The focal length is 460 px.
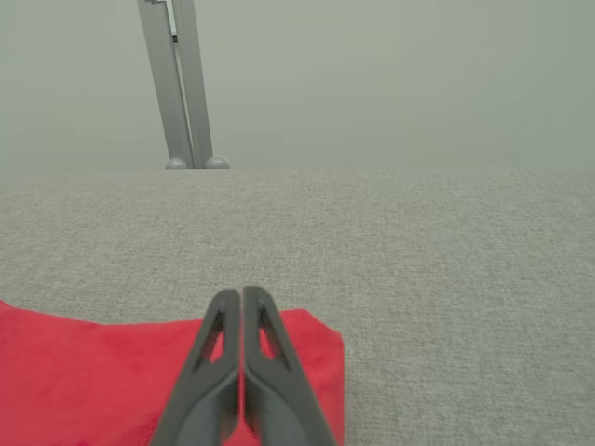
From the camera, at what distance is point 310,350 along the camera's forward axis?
0.575 feet

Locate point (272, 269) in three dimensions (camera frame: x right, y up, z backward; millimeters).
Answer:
(-14, -28, -271)

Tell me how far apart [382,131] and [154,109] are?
345 millimetres

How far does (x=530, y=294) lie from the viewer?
0.257 metres

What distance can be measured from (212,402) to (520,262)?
25.0cm

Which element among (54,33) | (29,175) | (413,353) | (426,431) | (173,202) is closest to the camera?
(426,431)

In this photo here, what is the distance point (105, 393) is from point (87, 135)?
0.671 metres

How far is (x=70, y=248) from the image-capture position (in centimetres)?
29.3

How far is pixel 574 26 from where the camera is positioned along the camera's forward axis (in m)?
0.640

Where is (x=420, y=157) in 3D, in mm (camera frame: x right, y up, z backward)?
(180, 94, -734)

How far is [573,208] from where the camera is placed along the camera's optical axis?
339 mm

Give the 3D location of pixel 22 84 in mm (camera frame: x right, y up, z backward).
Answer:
(-428, 220, -688)

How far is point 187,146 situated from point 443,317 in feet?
1.917

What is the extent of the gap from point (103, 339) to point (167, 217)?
0.532ft

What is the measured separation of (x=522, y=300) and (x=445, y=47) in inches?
19.22

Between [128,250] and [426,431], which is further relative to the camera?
[128,250]

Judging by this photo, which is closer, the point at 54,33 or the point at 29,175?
the point at 29,175

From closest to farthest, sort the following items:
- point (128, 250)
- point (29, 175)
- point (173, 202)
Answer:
point (128, 250) → point (173, 202) → point (29, 175)

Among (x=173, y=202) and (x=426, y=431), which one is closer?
(x=426, y=431)

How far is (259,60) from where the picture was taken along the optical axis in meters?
0.668

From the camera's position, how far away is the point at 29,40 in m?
0.654

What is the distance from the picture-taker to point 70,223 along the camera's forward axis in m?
0.325

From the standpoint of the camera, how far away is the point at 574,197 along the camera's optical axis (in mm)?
354
